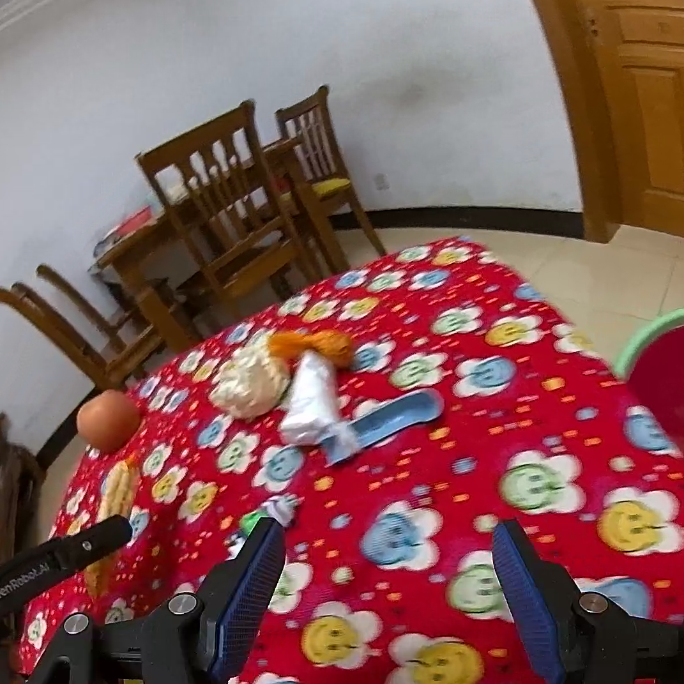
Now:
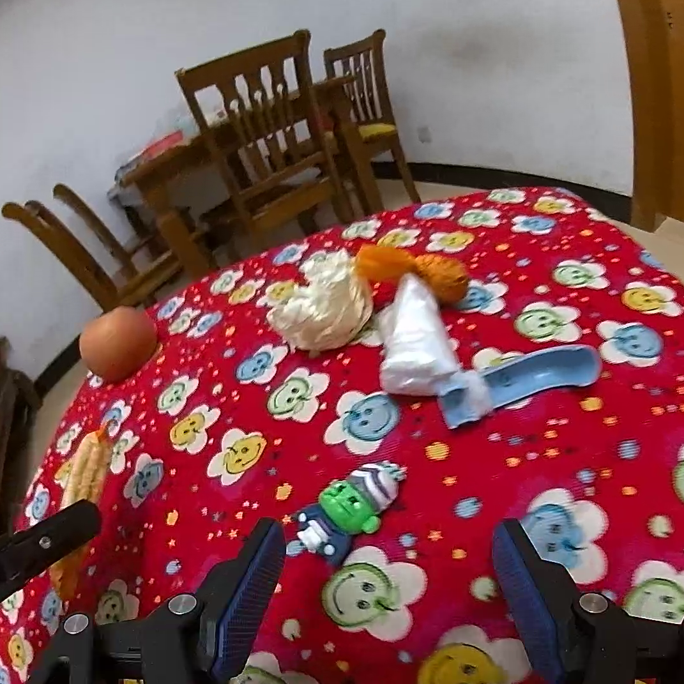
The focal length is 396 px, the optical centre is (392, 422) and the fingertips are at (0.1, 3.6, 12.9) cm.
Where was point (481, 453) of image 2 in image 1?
[353, 482]
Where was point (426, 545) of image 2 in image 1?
[311, 550]
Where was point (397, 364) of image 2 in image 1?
[290, 424]
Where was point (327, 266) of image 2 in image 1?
[246, 353]
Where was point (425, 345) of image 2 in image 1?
[311, 407]
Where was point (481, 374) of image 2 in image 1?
[349, 423]
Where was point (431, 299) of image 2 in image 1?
[324, 368]
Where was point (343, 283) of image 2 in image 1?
[256, 366]
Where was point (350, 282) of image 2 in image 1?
[264, 363]
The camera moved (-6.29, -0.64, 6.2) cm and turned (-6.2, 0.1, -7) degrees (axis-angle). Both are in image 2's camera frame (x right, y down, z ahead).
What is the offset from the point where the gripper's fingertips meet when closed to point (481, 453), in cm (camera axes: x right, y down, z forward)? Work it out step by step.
Match in image 1: (353, 482)
Lens distortion: small
Corrected for the turn = (353, 482) rotated by (6.2, -0.1, 7) degrees = (348, 434)
Disparity in x = 348 − 481 = -133 px
Pixels from centre = 348 − 392 = -44 px
Depth = (focal length × move right − pixels from centre × move ahead) / disparity = (396 × (-6.29) − (-44) × 6.2) / (-133) = (-2490.84 − (-272.8)) / (-133) = -2218.04 / (-133) = 16.7 cm
Right of the camera = (x − centre x) × depth / focal length = (481 − 392) × 16.7 / 396 = 3.8 cm
Down from the camera = (y − centre y) × depth / focal length = (453 − 422) × 16.7 / 396 = 1.3 cm
Offset = (right, down, depth) − fingertips = (3.8, 1.3, 16.7) − (0.1, 3.6, 12.9) = (3.7, -2.3, 3.8) cm
If I closed now, would that point be between the fingertips? no
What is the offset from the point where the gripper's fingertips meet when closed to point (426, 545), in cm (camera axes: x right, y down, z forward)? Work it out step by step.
Match in image 1: (311, 550)
Lens distortion: small
Corrected for the turn = (311, 550) rotated by (6.2, -0.1, 7) degrees = (300, 494)
Disparity in x = 300 − 426 = -126 px
Pixels from centre = 300 − 392 = -92 px
Depth = (focal length × move right − pixels from centre × move ahead) / disparity = (396 × (-6.29) − (-92) × 6.2) / (-126) = (-2490.84 − (-570.4)) / (-126) = -1920.44 / (-126) = 15.2 cm
Right of the camera ≈ 1.4 cm
Down from the camera ≈ 4.9 cm
Offset = (right, down, depth) − fingertips = (1.4, 4.9, 15.2) − (0.1, 3.6, 12.9) = (1.3, 1.3, 2.3) cm
If I closed now, would that point be between the fingertips? no
